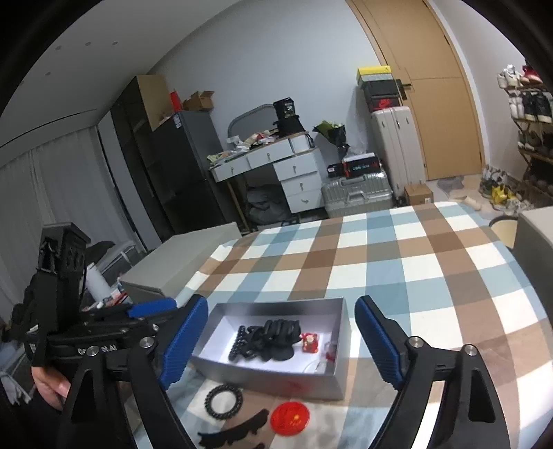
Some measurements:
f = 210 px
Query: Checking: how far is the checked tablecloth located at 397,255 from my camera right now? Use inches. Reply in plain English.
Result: Roughly 13.3 inches.
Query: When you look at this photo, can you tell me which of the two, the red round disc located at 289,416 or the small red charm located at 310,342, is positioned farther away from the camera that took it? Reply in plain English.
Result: Probably the small red charm.
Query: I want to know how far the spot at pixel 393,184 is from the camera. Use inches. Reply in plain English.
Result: Close to 54.8 inches.
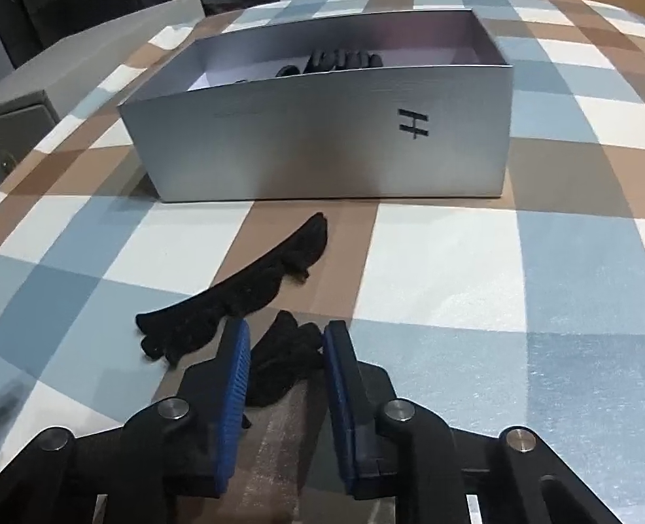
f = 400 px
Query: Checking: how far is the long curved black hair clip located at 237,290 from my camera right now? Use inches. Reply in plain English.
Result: Roughly 6.1 inches.
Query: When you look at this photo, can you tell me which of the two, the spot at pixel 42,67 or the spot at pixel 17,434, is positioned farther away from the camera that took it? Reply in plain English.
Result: Probably the spot at pixel 42,67.
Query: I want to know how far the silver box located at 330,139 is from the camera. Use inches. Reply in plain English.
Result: Close to 6.6 inches.
